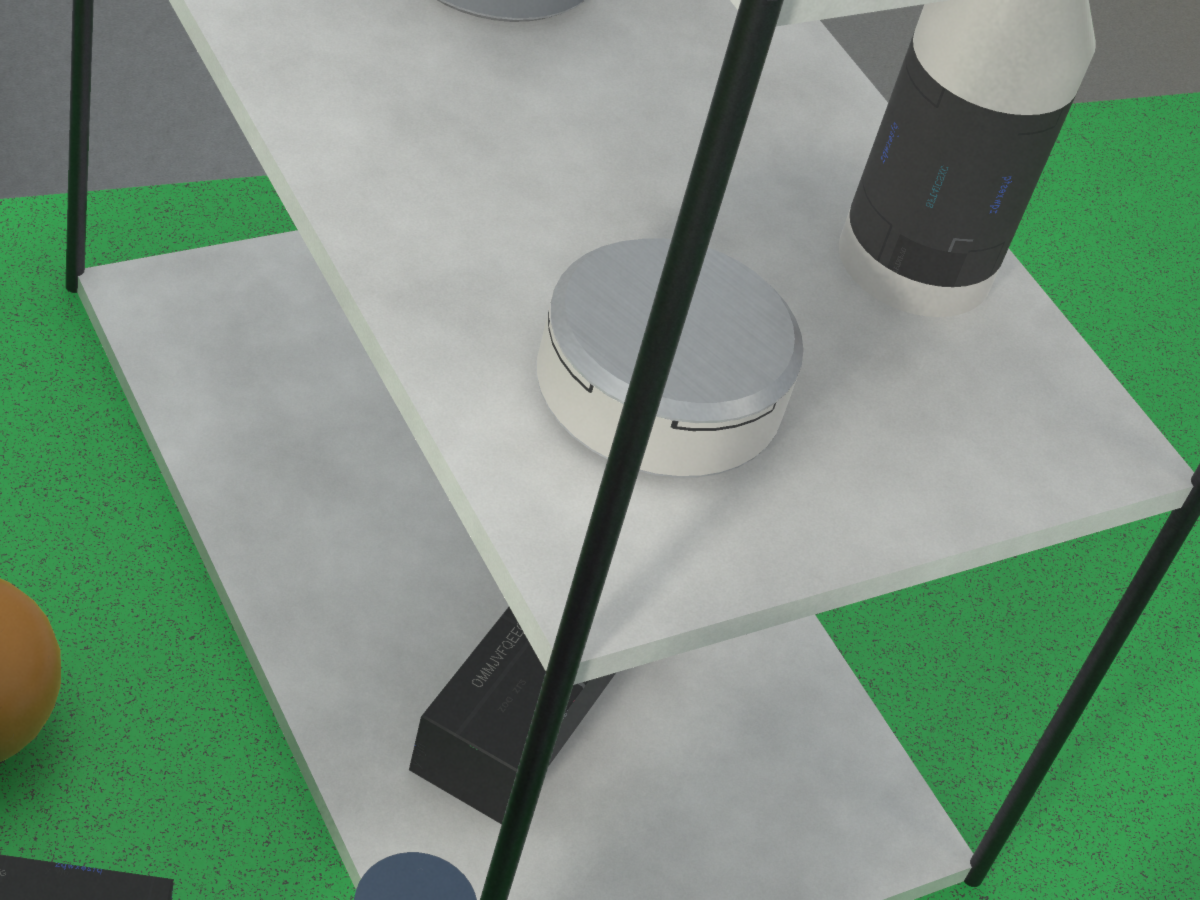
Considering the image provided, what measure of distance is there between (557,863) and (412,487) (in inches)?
8.20

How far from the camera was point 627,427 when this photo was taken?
22.63 inches

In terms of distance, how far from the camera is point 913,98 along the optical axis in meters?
0.747

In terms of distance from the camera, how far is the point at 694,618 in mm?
678

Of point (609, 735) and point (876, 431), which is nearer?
point (876, 431)

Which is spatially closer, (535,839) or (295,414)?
(535,839)

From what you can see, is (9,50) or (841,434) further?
(9,50)

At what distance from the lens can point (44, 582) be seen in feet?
3.149

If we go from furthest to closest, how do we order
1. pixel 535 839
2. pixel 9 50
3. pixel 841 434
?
1. pixel 9 50
2. pixel 535 839
3. pixel 841 434

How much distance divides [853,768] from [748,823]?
6.0cm

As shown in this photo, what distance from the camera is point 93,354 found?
3.469ft

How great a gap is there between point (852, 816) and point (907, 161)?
0.317 metres

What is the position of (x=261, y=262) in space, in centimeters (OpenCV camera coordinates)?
(-17.1, -9.5, 110.7)

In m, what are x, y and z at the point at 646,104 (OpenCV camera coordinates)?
(0.018, -0.134, 0.850)

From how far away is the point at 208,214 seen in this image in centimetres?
114.0

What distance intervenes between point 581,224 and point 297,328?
1.050ft

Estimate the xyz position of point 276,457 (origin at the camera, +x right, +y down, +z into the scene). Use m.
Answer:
(-0.150, 0.003, 1.020)

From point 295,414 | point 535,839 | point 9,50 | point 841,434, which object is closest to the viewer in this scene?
point 841,434

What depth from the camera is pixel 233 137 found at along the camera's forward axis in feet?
7.941

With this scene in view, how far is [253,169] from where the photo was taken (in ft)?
7.844

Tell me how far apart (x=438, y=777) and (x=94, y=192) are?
1.318ft

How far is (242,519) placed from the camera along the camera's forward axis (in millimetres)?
991

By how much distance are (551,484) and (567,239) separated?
0.120 m
